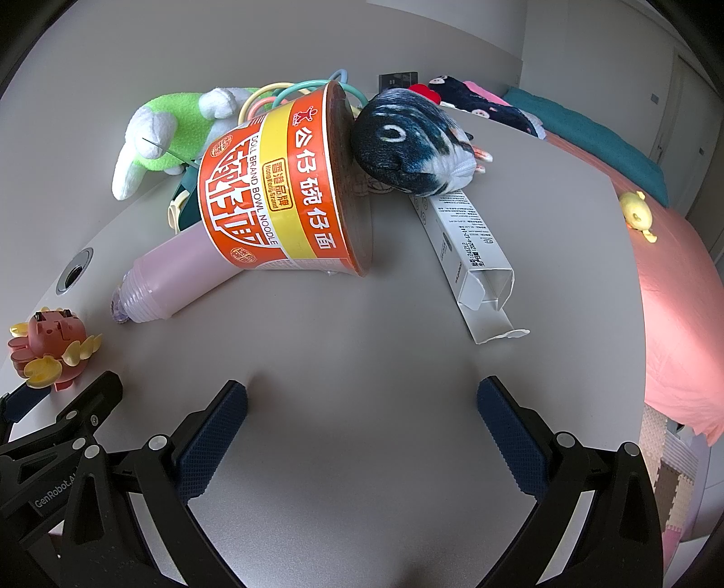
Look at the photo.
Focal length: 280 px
Operator: whats closer to the camera the white carton at (x=470, y=253) or the point at (x=235, y=107)
Robot: white carton at (x=470, y=253)
Operator: What's the length of the vector from the noodle bowl at (x=289, y=190) to the white carton at (x=470, y=253) (centimeters)? Number only.
Robot: 8.7
Operator: how far is the point at (x=440, y=90) from the point at (x=385, y=140) in real life
(Unit: centimeters) Number only.
Robot: 65.3
Operator: How far away from the viewer does the point at (x=481, y=350) sit (centimeters)? Number only.
Robot: 12.4
Operator: So which is further, the point at (x=428, y=149) or the point at (x=440, y=90)?
Robot: point at (x=440, y=90)
